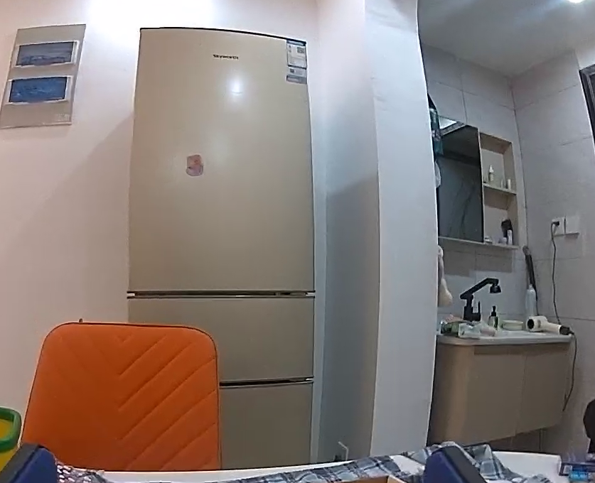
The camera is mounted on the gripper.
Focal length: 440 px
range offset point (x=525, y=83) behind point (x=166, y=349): 1.54 metres
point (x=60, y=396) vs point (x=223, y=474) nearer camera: point (x=223, y=474)
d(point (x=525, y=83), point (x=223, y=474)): 2.61 metres
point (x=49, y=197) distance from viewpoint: 1.49 metres
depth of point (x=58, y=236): 1.49 metres
